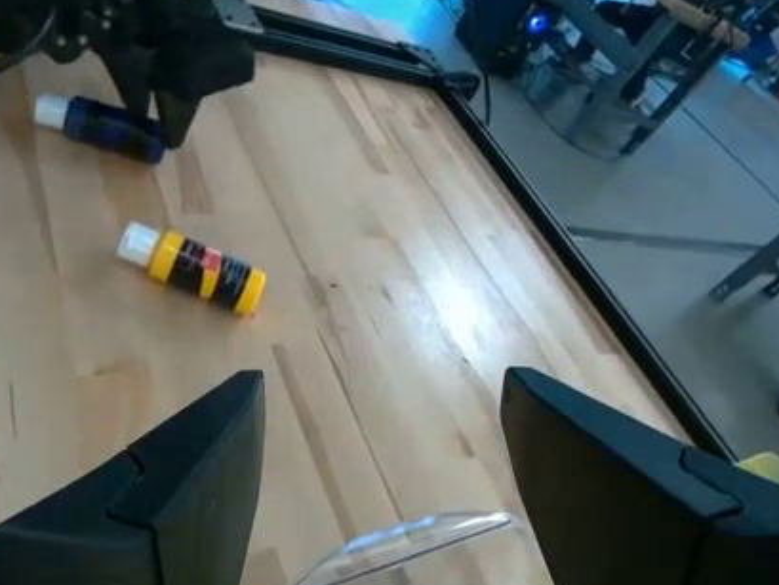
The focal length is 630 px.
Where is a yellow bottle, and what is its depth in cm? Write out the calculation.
Position in the image: (183, 263)
Opposite edges: (122, 236), (260, 296)
Apparent size = sqrt((260 - 122)^2 + (296 - 236)^2) = 150 px
Real size ≈ 10.0 cm
Distance = focal length * real size / apparent size = 630 * 10.0 / 150 = 42.0 cm
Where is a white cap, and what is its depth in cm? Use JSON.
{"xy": [141, 237], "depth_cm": 41.9}
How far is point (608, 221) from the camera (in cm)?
298.7
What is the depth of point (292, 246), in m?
0.523
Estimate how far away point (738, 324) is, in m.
2.866
